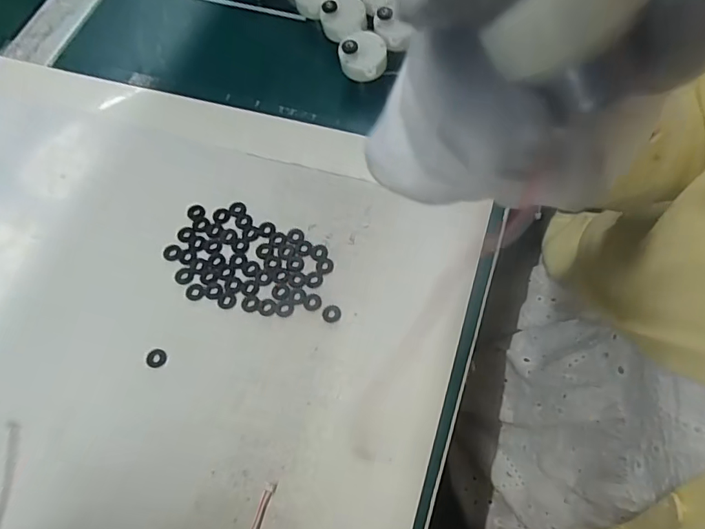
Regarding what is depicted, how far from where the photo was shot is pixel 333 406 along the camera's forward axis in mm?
257

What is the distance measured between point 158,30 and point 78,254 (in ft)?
0.646

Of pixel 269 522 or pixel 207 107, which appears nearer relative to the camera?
pixel 269 522

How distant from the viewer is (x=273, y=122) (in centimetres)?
35.3

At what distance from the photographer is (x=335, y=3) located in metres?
0.358

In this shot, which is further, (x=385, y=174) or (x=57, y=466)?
(x=57, y=466)

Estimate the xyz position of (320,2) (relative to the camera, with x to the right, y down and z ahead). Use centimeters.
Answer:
(-2.0, -18.3, 36.6)

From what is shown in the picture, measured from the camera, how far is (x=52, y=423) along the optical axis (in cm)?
26.8

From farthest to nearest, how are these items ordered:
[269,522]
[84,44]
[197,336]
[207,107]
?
1. [84,44]
2. [207,107]
3. [197,336]
4. [269,522]

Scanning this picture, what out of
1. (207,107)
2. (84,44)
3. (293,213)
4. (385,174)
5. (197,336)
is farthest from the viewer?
(84,44)

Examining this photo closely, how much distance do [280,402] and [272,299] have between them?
0.201 ft

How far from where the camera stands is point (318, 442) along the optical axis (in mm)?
250

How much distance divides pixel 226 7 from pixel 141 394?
0.997 feet

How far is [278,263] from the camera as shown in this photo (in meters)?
0.303

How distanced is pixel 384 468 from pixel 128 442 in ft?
0.441

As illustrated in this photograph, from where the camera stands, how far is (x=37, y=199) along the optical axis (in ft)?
1.112

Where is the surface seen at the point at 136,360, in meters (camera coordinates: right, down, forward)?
(-0.119, 0.055, 0.283)

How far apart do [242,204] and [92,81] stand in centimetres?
16.0

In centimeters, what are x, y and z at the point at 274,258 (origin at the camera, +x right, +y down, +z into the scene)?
(-4.6, -0.3, 30.4)

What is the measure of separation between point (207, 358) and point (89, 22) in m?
0.293

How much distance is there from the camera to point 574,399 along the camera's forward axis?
291mm

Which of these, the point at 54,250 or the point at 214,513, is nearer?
the point at 214,513

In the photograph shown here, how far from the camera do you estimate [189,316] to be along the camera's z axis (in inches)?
11.51
